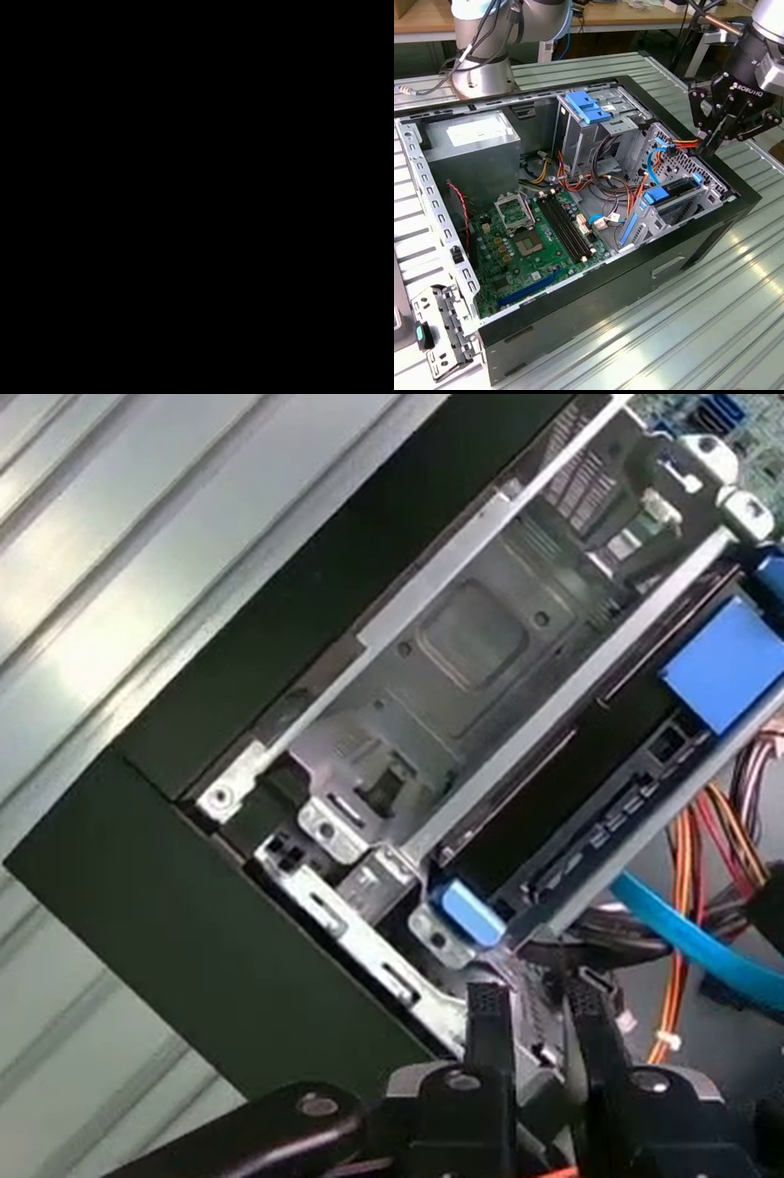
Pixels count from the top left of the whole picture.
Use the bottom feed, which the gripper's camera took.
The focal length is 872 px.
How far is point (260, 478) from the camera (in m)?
0.356
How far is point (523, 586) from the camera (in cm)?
35.6
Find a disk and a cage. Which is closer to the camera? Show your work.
Disk: pixel (605, 805), depth ≈ 20.6 cm
Cage: pixel (442, 645), depth ≈ 35.6 cm
Comparison: 20.6 < 35.6
Answer: disk
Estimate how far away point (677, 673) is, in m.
0.201
